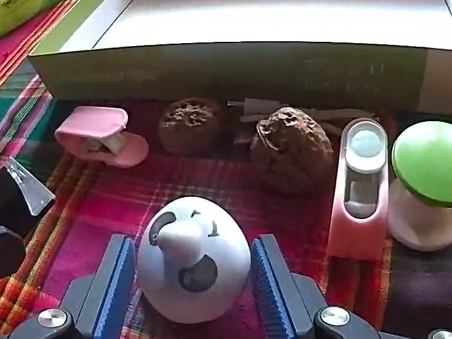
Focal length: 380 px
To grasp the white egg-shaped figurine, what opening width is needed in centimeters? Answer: 3.6 cm
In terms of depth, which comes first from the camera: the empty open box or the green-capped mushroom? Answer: the green-capped mushroom
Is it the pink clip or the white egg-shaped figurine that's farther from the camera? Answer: the pink clip
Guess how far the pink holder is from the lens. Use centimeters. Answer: 11.1 cm
